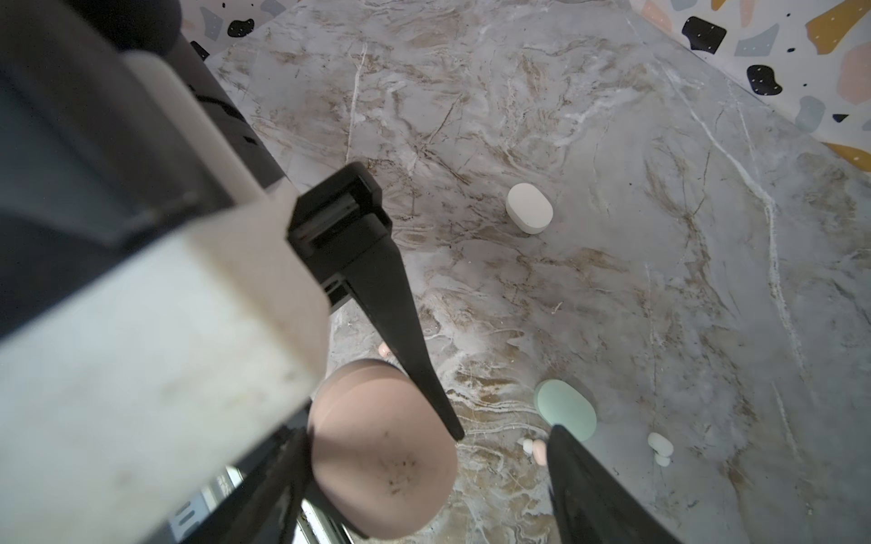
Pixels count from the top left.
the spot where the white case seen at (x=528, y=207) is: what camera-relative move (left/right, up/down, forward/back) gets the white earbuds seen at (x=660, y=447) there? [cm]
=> 10.8 centimeters left, 23.0 centimeters up, 6.4 centimeters forward
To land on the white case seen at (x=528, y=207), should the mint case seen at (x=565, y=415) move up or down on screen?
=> up
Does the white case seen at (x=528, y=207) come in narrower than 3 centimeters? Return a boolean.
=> false
